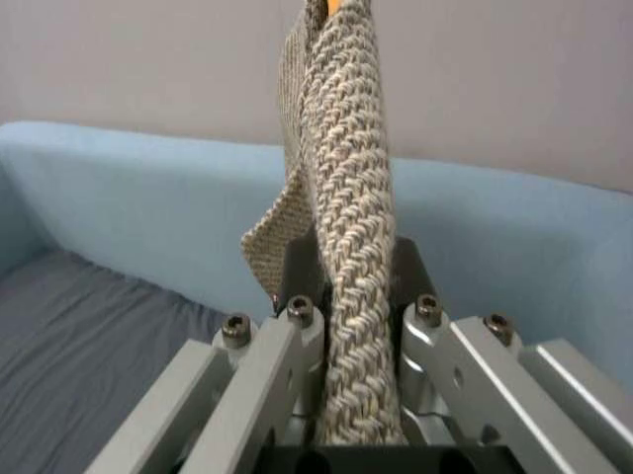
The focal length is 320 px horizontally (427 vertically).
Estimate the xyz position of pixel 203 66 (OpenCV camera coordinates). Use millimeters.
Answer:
(-265, -310, 771)

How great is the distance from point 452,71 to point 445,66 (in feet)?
0.046

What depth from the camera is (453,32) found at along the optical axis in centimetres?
54.5

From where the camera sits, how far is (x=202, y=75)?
0.783 metres

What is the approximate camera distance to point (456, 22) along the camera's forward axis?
21.06 inches

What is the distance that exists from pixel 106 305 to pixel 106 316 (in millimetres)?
45

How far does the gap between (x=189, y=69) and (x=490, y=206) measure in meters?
0.709

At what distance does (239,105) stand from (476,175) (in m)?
0.542

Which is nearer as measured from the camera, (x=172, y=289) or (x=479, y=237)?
(x=479, y=237)

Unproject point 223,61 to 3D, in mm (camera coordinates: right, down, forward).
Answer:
(-210, -307, 745)

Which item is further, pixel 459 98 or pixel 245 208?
pixel 245 208

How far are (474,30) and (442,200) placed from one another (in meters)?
0.219

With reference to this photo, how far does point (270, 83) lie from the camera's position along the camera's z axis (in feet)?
2.386

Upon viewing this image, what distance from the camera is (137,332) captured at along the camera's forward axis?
1001mm

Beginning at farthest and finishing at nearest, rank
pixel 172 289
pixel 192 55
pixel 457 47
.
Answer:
pixel 172 289
pixel 192 55
pixel 457 47

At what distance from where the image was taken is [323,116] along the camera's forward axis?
0.125 m

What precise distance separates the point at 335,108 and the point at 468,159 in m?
0.599

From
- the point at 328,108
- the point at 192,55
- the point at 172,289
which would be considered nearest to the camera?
the point at 328,108

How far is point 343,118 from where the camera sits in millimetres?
122

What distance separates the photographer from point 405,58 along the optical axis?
1.972 feet

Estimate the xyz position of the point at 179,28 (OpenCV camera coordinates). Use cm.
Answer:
(-31.1, -36.6, 74.3)

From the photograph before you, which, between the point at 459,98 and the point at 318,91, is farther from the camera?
the point at 459,98

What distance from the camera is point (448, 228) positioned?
589 mm
